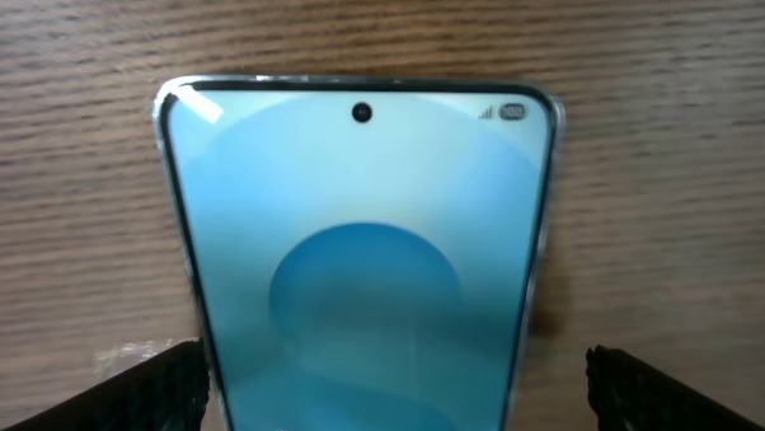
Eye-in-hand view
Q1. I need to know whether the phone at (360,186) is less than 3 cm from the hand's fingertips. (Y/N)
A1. N

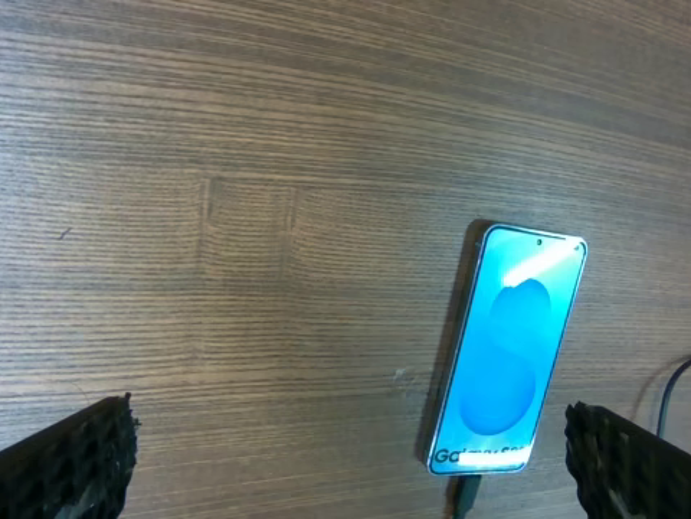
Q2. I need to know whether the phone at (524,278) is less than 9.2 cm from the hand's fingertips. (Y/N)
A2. N

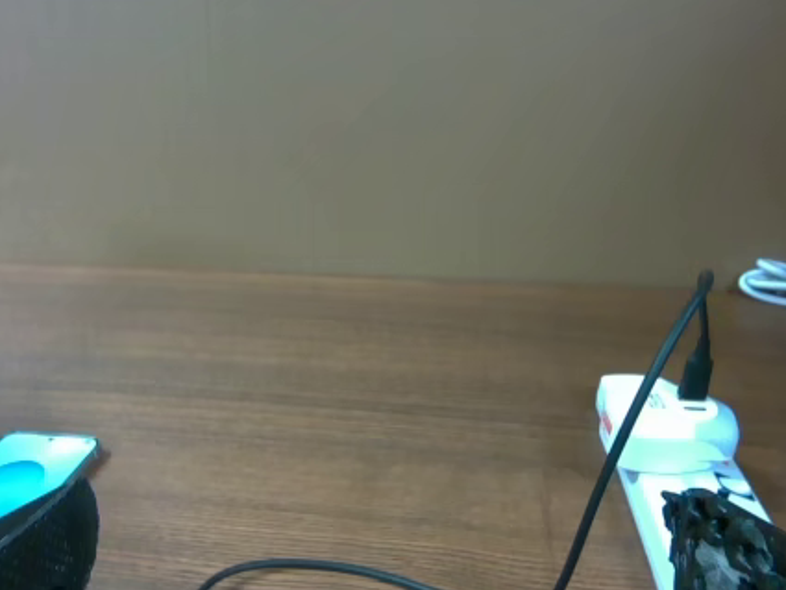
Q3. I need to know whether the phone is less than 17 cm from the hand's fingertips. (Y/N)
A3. N

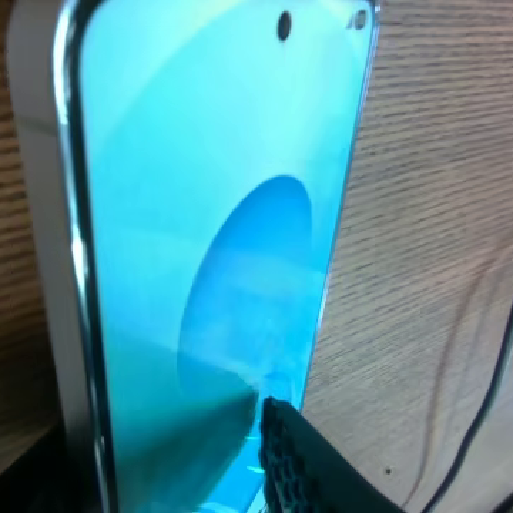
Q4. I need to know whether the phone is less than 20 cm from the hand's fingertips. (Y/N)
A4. Y

